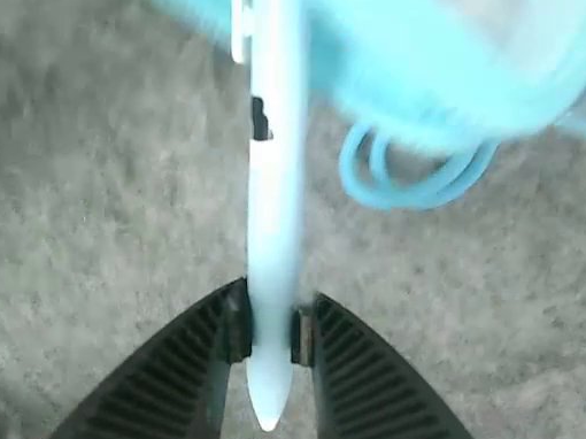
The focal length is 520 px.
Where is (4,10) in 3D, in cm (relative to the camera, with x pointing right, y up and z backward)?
(-9.9, 7.1, -18.0)

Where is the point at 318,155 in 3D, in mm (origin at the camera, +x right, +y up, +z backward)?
(10, 25, -199)

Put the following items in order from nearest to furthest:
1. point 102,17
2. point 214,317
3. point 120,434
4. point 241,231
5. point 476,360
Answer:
point 120,434
point 214,317
point 102,17
point 241,231
point 476,360

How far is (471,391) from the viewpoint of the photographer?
24.4cm

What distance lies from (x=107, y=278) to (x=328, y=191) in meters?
0.101

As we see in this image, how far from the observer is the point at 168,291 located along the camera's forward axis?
22.6 centimetres

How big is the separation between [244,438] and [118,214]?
0.127m

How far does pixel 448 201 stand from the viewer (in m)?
0.205

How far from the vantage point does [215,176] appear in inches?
7.99

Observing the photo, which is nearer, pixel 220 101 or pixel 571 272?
pixel 220 101

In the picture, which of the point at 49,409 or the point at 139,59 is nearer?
the point at 139,59

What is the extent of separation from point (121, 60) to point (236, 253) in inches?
3.36

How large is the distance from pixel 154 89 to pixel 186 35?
0.075 ft

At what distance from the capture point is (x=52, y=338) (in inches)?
9.36

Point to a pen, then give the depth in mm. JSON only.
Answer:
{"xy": [274, 206], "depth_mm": 110}

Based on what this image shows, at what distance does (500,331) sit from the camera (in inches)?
9.02

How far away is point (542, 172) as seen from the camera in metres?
0.199

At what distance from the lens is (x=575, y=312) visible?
0.735 feet
